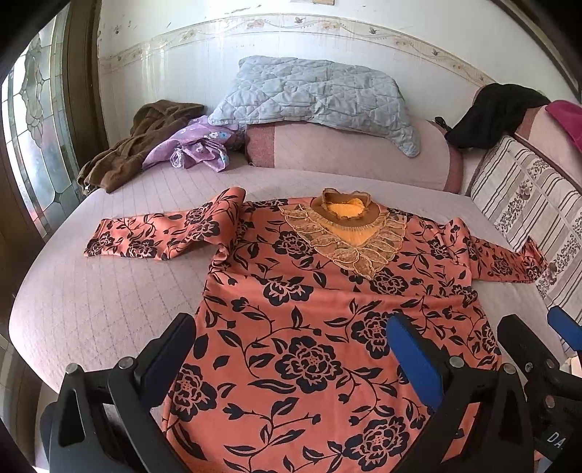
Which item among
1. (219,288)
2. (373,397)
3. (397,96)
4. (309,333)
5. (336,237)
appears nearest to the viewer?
(373,397)

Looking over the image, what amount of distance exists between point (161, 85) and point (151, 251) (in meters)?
0.932

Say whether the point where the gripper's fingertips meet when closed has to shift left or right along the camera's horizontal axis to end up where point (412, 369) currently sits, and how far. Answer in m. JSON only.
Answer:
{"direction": "right", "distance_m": 0.053}

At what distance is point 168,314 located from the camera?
0.265 metres

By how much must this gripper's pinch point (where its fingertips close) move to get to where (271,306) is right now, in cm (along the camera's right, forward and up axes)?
(-2.5, 16.3, -4.2)

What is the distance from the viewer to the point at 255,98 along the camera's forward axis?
0.520 metres

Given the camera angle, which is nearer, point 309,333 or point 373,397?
point 373,397

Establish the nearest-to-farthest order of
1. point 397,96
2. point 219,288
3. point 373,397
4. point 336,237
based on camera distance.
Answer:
point 373,397, point 219,288, point 336,237, point 397,96

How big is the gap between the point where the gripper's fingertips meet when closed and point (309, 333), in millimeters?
155

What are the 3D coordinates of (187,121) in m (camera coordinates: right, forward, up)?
(-0.404, 0.707, 0.500)

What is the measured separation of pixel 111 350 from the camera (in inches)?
8.08

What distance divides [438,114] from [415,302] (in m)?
0.956

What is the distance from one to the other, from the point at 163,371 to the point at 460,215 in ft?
2.506

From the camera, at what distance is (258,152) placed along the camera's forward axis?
2.175 feet

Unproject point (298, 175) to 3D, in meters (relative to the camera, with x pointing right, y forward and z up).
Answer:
(0.024, 0.617, 0.210)

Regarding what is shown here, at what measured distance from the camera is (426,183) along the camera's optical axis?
2.182ft

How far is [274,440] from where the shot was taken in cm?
16.7

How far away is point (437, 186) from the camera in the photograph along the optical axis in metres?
0.666

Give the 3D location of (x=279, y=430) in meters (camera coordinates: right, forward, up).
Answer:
(-0.011, 0.175, -0.188)

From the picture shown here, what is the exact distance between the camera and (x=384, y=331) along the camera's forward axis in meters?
0.269

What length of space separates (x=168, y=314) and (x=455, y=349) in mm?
413

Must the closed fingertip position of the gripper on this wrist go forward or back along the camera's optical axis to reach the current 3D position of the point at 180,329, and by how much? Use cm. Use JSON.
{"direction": "back", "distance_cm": 4.2}

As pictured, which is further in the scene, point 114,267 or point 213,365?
point 114,267

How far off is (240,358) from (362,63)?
39.95 inches

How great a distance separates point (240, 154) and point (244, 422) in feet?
2.422

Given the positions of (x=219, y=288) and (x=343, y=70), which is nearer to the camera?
(x=219, y=288)

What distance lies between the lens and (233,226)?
35.0 centimetres
